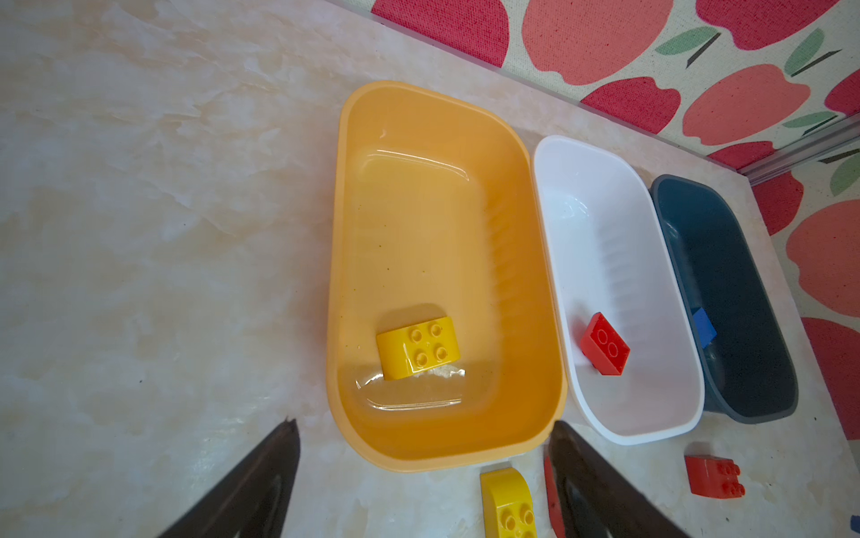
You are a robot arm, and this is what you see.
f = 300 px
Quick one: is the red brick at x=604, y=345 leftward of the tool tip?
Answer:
no
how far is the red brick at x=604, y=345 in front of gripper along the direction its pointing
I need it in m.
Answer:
0.163 m
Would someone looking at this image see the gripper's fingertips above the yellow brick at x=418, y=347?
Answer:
no
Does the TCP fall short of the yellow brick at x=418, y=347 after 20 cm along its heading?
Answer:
no
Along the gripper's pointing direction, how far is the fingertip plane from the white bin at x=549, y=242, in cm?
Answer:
15.4 cm
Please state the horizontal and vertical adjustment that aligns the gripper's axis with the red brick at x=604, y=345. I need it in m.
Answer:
0.177 m right, 0.109 m down
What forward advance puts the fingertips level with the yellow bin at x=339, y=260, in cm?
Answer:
9.4 cm
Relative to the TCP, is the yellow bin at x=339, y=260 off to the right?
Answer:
no
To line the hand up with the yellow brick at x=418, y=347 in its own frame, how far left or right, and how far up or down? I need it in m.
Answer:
0.002 m left, 0.063 m down
